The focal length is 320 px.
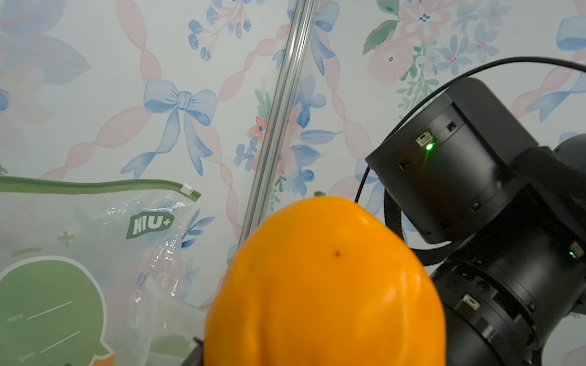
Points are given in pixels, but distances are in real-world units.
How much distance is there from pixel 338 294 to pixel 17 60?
0.467 m

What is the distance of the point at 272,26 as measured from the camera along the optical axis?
68.4 centimetres

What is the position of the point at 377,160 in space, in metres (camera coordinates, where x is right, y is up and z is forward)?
(0.046, 0.011, 0.170)

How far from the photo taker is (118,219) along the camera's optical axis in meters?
0.349

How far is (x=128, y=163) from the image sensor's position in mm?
513

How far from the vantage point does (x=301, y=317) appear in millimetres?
70

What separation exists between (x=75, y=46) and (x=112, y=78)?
0.054m

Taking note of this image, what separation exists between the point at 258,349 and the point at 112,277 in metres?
0.330

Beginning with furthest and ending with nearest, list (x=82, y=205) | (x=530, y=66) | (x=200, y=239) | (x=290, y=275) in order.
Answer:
1. (x=200, y=239)
2. (x=530, y=66)
3. (x=82, y=205)
4. (x=290, y=275)

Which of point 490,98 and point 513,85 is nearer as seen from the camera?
point 490,98

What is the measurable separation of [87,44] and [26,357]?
0.346 meters

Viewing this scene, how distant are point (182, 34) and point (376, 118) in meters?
0.386

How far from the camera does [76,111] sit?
1.437ft

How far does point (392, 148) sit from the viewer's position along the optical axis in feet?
0.527

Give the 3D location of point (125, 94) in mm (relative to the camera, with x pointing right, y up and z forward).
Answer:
(-243, 122, 482)

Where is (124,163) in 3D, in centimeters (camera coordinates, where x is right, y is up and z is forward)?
(-25.6, 2.9, 50.9)

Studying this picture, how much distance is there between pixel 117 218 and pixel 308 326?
0.334m

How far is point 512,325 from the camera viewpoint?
140mm

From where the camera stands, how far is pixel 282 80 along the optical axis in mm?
743

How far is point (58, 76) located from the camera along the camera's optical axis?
412mm

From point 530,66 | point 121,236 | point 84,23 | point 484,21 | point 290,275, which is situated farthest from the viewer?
point 484,21

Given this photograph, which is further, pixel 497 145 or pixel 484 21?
pixel 484 21

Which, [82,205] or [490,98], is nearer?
[490,98]
